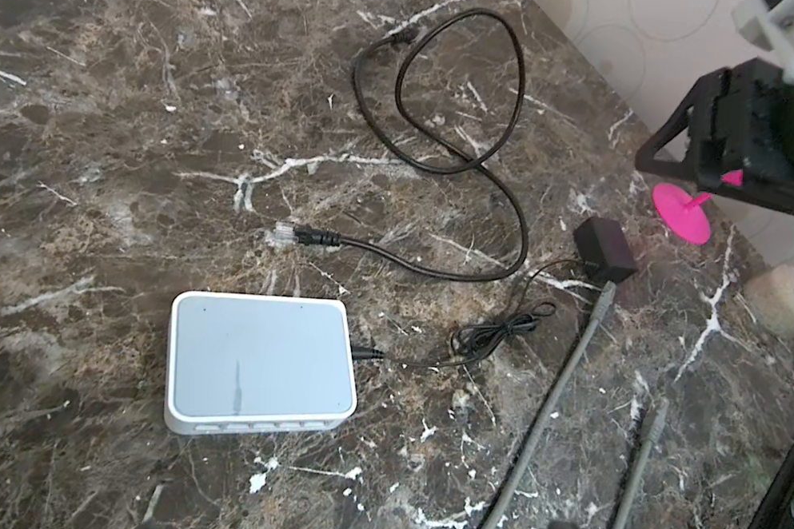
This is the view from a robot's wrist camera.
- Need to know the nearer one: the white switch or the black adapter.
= white switch
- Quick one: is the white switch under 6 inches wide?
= yes
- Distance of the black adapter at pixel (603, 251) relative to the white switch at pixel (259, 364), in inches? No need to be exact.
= 13
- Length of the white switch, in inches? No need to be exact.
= 4
